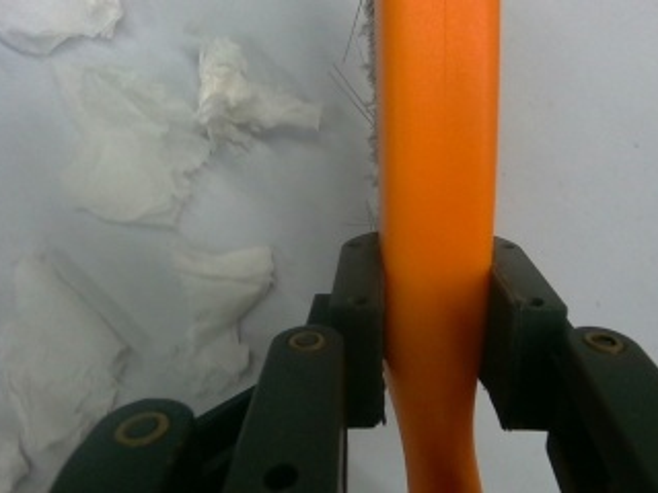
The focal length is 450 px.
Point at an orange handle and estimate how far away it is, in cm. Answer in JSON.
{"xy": [434, 33], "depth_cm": 7.6}
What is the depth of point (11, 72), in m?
0.151
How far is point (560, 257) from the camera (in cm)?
18.9
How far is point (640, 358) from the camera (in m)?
0.067
